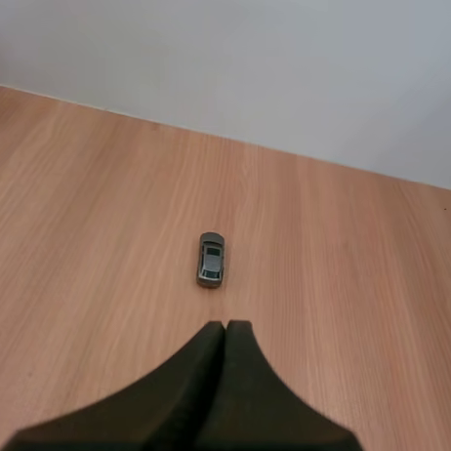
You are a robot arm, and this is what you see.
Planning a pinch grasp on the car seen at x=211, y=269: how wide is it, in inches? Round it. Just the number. 1
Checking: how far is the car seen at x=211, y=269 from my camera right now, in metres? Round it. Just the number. 0.37
